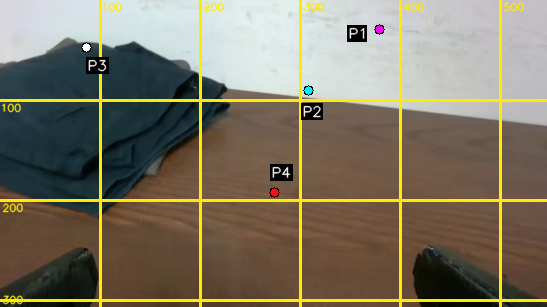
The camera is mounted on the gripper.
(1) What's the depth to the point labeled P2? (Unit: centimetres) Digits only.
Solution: 60.6
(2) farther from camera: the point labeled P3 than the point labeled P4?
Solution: yes
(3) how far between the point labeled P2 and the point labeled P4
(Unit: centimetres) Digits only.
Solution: 28.3
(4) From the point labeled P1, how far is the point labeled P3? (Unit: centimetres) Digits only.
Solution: 45.3
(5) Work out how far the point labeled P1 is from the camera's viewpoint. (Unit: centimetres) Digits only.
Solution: 54.8
